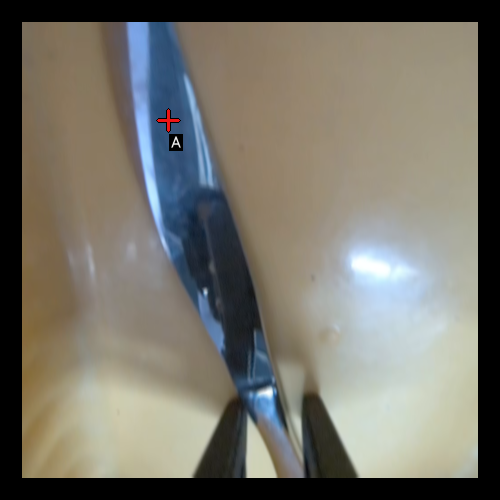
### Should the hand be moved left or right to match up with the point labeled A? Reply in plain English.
To line up with the point labeled A, the gripper must shift left.

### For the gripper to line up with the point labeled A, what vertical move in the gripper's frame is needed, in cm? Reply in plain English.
From the hand camera's perspective, the point labeled A is offset from the gripper centerline by 8.2 cm up.

